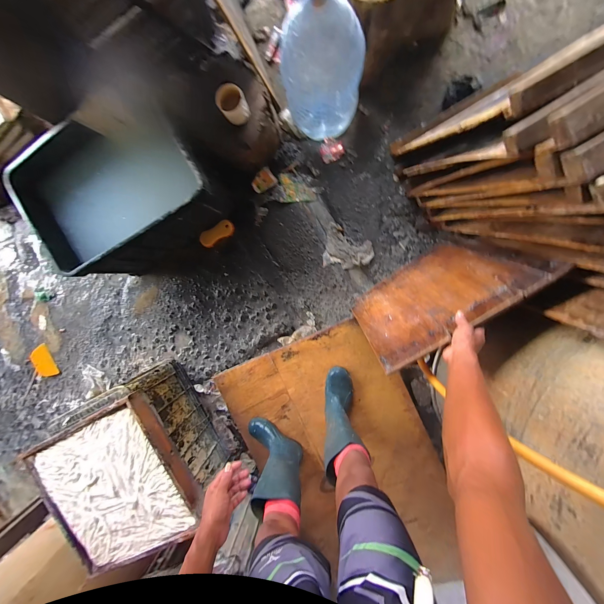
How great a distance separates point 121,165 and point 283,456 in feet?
4.368

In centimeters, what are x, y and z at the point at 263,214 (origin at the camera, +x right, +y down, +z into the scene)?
(-16.4, -37.2, 109.4)

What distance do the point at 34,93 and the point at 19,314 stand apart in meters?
1.006

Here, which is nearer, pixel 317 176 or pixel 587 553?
pixel 587 553

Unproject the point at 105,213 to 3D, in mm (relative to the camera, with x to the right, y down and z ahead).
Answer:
(-803, -361, 1050)

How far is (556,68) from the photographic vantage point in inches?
16.66

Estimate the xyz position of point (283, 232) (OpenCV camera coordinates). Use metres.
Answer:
(-0.080, -0.296, 1.101)

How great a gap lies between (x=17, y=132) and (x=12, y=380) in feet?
3.859

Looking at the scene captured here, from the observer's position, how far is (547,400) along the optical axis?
552 mm

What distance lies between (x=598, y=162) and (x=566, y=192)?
67 mm

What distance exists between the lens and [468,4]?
917 mm

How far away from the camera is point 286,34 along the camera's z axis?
27.36 inches

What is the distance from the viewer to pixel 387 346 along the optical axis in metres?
0.719

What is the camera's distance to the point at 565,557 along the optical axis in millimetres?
464

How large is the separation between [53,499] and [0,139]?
4.665 ft

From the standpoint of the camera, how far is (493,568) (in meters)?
0.220

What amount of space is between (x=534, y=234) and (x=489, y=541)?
67.8 cm

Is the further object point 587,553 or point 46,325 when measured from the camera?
point 46,325

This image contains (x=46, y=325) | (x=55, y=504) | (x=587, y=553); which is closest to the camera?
(x=587, y=553)

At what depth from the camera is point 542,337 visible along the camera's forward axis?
654mm

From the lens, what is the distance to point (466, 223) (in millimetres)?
869

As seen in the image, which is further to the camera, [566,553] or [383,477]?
[383,477]

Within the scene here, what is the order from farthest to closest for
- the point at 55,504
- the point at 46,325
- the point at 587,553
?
the point at 46,325 > the point at 55,504 > the point at 587,553
